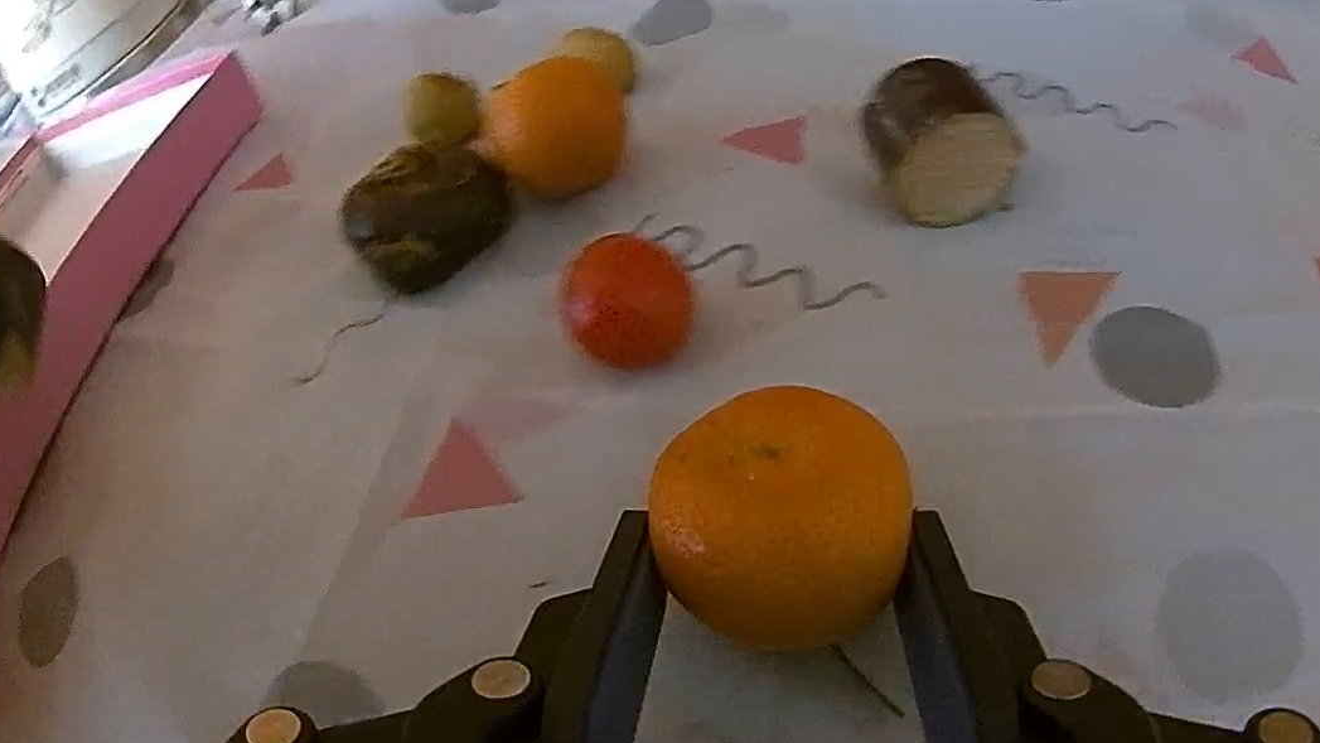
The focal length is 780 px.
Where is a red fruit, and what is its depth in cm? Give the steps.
Location: (627, 313)
Edge pixels: (627, 232), (627, 371)
Apparent size = 371 - 232 = 139 px
True size ≈ 2.9 cm
Depth = focal length × true size / apparent size = 780 × 2.9 / 139 = 16.3 cm
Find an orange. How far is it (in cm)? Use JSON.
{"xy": [781, 517], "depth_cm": 10.0}
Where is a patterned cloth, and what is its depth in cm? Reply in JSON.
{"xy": [1234, 227], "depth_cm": 17.7}
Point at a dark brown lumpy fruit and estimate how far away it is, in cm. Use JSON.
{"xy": [425, 217], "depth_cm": 17.6}
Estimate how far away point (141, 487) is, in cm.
14.5
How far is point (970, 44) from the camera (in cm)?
24.0
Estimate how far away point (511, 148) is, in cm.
18.8
